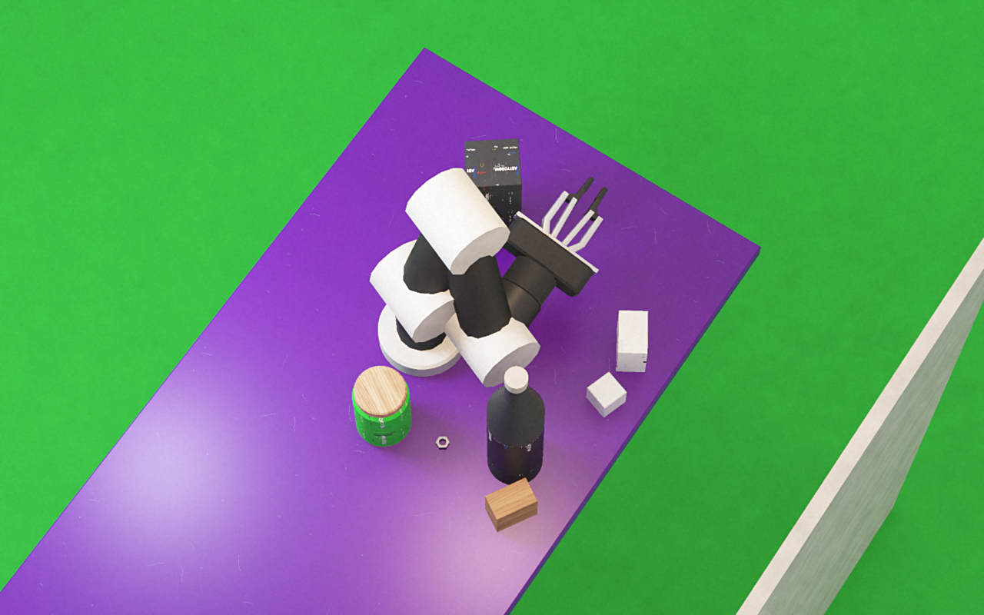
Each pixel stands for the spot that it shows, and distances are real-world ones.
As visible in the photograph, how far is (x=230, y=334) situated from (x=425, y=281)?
360mm

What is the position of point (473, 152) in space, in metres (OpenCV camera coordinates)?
(-0.025, -0.210, 3.442)

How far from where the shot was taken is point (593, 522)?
4.123 metres

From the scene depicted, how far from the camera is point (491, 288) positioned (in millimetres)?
3331

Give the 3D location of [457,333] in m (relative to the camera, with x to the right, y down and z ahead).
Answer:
(-0.047, 0.034, 3.400)

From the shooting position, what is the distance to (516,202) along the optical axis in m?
3.473

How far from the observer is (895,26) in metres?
4.487

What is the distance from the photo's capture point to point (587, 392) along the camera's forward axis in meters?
3.489

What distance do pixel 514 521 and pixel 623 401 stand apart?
0.230m

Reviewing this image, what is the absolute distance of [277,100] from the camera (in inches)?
174.46

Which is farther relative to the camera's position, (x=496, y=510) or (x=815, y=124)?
(x=815, y=124)

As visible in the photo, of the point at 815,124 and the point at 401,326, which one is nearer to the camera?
the point at 401,326

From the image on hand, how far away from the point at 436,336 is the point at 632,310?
0.908 ft

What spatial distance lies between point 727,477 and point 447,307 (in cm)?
94.8

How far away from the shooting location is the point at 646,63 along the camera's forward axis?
14.628 ft

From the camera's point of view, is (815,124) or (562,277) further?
(815,124)

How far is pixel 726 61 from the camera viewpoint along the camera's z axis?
4.459 meters

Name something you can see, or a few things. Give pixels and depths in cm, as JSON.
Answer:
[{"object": "block", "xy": [511, 504], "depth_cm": 339.3}, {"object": "jar", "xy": [382, 406], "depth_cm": 337.7}]
